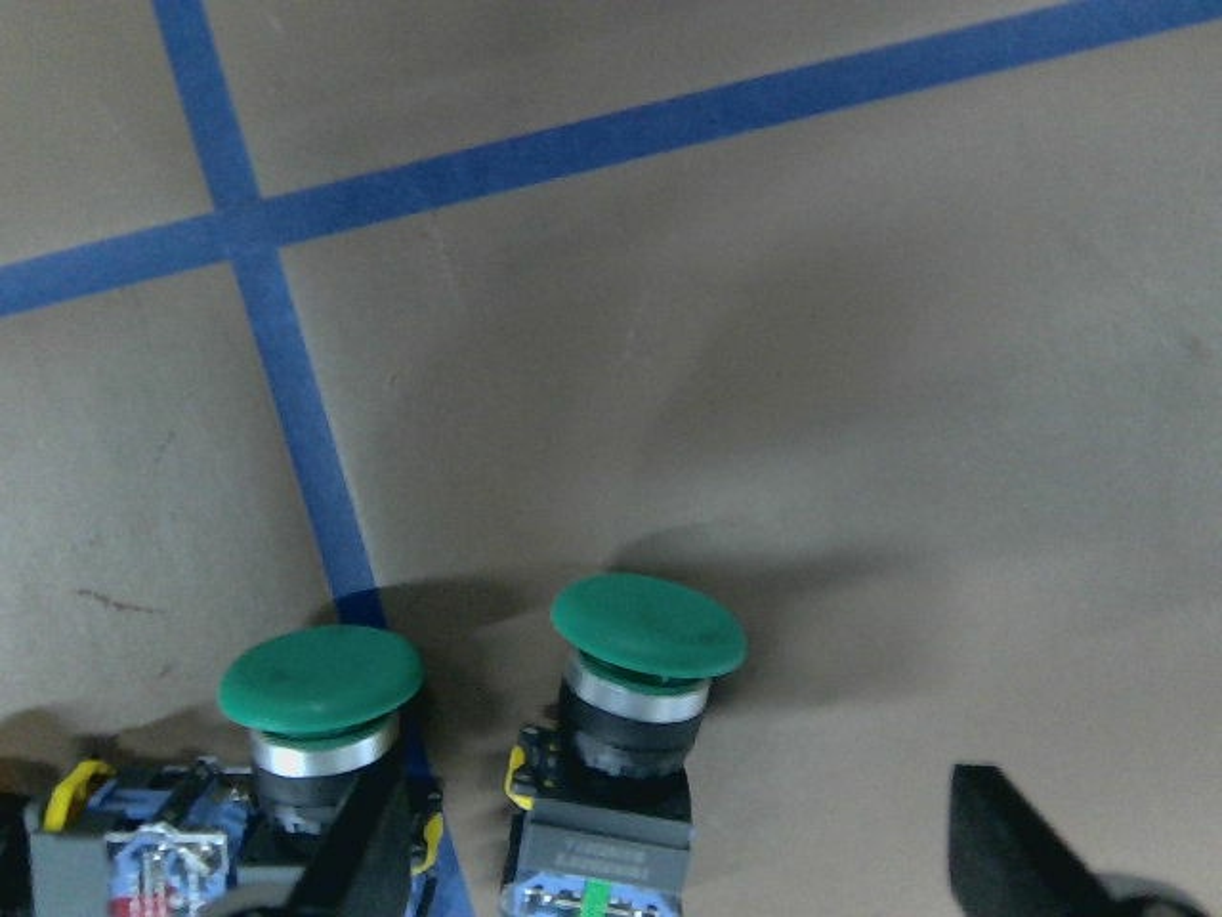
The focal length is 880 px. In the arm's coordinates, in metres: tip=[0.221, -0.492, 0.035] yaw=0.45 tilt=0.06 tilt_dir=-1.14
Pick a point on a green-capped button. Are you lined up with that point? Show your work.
Green-capped button: pixel (312, 682)
Going straight down, the gripper lands at: (680, 755)
Error right in the picture ≈ -0.070 m
Error up in the picture ≈ 0.017 m
Picture right, in the arm's axes = (cos(yaw), sin(yaw)) = (cos(0.45), sin(0.45)) = (0.900, 0.435)
Picture up, in the arm's axes = (-sin(yaw), cos(yaw)) = (-0.435, 0.900)
Move = error right · picture right + error up · picture up = -0.070 · (0.900, 0.435) + 0.017 · (-0.435, 0.900) = (-0.070, -0.015) m
Goal = tip + move = (0.221, -0.492) + (-0.070, -0.015) = (0.151, -0.507) m
Length of the move = √((-0.070)² + (-0.015)²) = 0.072 m
Lined up (within 0.02 m)? 0.072 ≥ 0.02, so no
